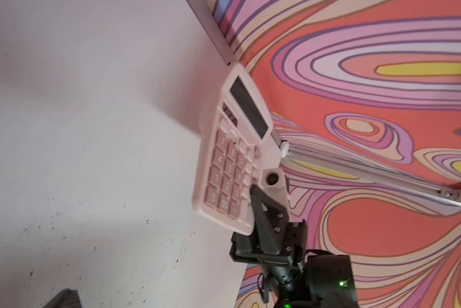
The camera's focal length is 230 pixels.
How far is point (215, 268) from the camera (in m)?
0.475
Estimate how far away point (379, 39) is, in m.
0.246
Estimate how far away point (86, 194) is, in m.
0.182
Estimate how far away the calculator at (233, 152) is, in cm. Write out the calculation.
Real size ≈ 15.1 cm
Edge pixels: (208, 218), (258, 91)
Size in pixels = √((258 − 208)² + (218 − 91)²) = 136 px
Distance = focal length × real size ÷ size in pixels = 230 × 15.1 ÷ 136 = 25.5 cm
